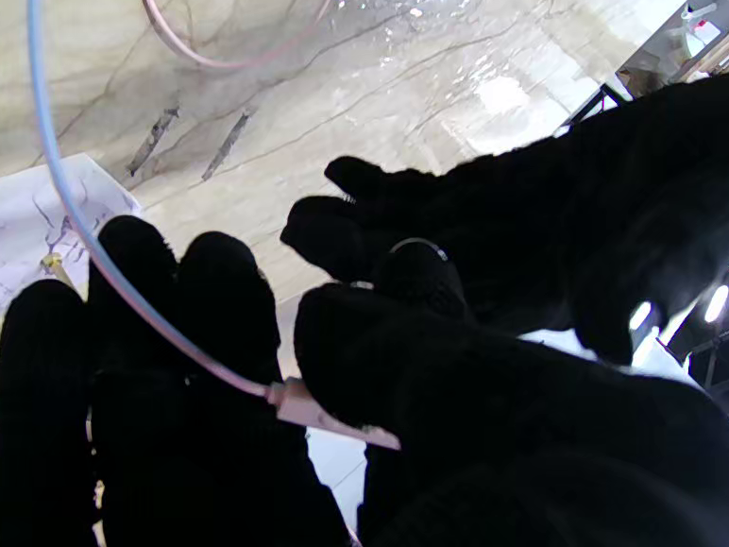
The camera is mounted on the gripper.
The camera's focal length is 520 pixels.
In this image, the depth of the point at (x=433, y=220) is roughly 21 centimeters.
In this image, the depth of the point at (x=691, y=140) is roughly 18 centimeters.
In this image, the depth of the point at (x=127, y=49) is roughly 18 centimeters.
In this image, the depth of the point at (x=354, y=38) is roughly 28 centimeters.
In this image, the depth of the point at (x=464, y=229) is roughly 21 centimeters.
